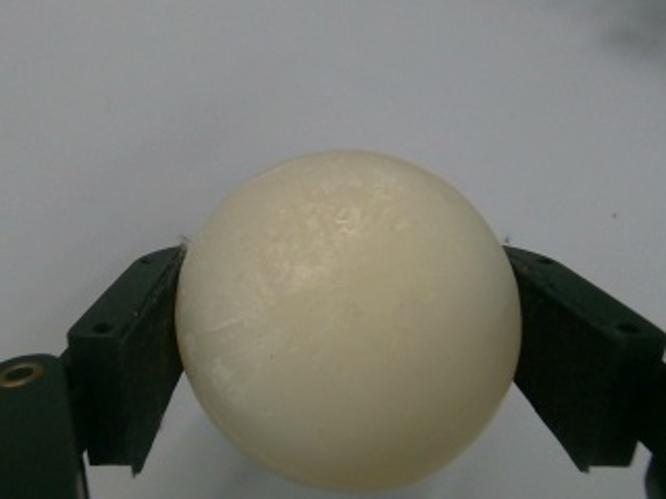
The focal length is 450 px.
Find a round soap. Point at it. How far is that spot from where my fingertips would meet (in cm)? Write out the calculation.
Where the fingertips would meet: pixel (330, 279), depth ~ 11.4 cm
Round soap: pixel (348, 314), depth ~ 7.2 cm
Forward = object depth - fingertip depth = 7.2 - 11.4 = -4.2 cm
Right of the fingertips ~ 0.0 cm
Down from the fingertips ~ 0.3 cm
Distance = sqrt(forward**2 + right**2 + down**2) = sqrt((-4.2)**2 + 0.0**2 + 0.3**2) = 4.2 cm
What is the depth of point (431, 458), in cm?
7.3
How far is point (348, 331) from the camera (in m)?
0.072
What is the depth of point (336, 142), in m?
0.198
